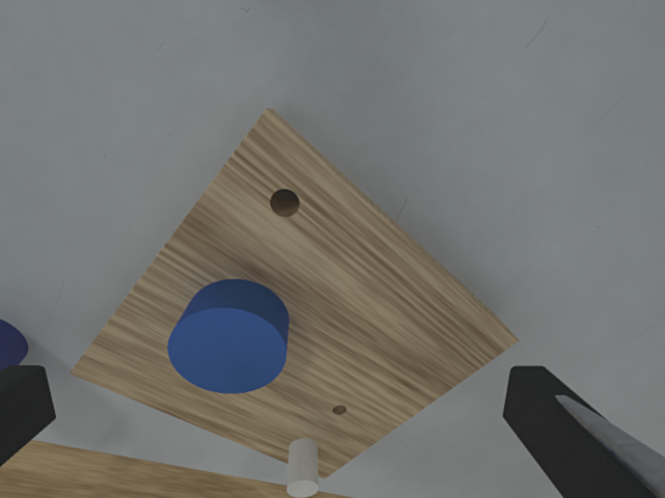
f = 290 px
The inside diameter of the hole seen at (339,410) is 1 cm.
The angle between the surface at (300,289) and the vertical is 90°.
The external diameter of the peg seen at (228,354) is 5 cm.
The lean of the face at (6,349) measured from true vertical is 8°.
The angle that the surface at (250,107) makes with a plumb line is 90°.
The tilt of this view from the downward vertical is 26°.
